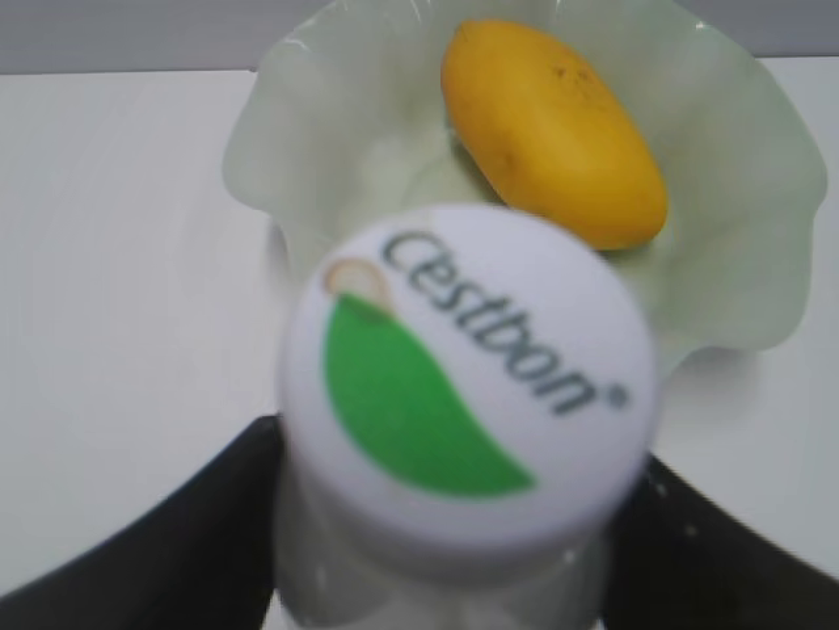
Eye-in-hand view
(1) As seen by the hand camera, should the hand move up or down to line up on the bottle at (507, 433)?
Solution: up
